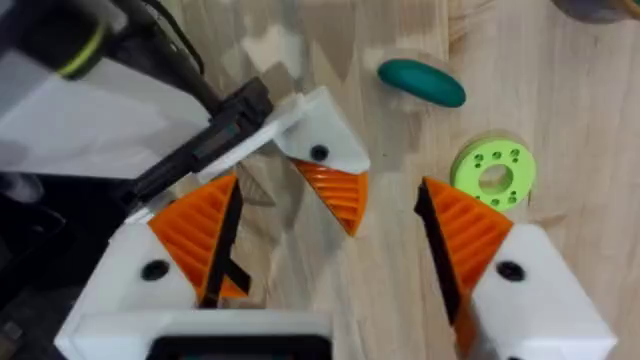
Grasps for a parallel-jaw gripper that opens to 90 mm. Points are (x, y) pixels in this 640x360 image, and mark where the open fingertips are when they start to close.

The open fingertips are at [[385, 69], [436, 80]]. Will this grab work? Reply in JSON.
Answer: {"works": false, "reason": "too_narrow"}

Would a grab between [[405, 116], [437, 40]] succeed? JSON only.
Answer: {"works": true}

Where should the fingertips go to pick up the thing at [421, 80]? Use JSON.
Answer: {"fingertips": [[409, 103], [433, 54]]}

